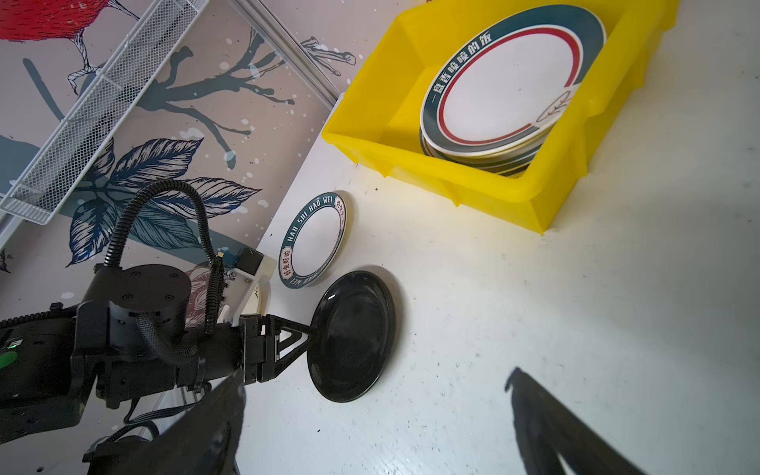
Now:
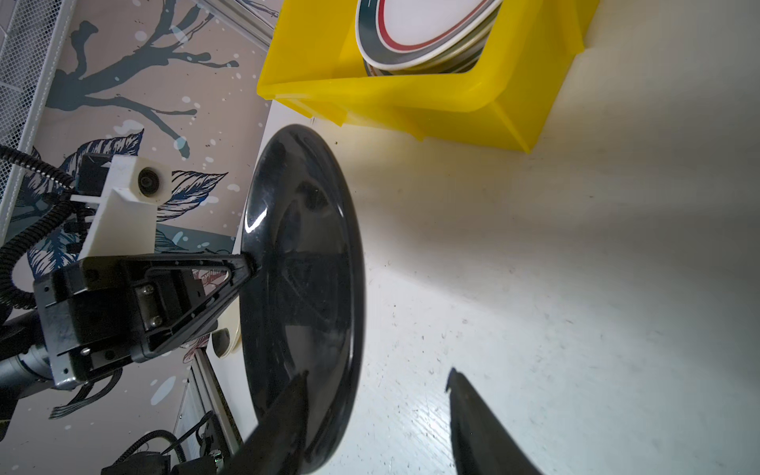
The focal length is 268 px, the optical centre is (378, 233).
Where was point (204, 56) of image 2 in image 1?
[269, 90]
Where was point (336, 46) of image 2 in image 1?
[388, 114]
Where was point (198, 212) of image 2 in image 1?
[227, 218]
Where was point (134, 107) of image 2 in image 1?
[201, 119]
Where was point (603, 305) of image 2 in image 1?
[586, 356]
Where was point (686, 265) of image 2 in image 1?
[645, 335]
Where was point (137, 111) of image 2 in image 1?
[203, 122]
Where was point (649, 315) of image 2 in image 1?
[618, 367]
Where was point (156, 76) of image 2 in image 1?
[226, 98]
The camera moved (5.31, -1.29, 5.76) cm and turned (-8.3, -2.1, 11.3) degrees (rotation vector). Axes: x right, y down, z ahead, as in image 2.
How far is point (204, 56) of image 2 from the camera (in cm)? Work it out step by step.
Same point in image 1: (269, 90)
Lens distortion: small, but non-square pixels can throw off triangulation
Estimated depth ~ 57.8 cm
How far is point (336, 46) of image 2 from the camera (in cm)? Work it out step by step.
Same point in image 1: (388, 114)
Lens distortion: small, but non-square pixels can throw off triangulation
Estimated depth ~ 40.7 cm
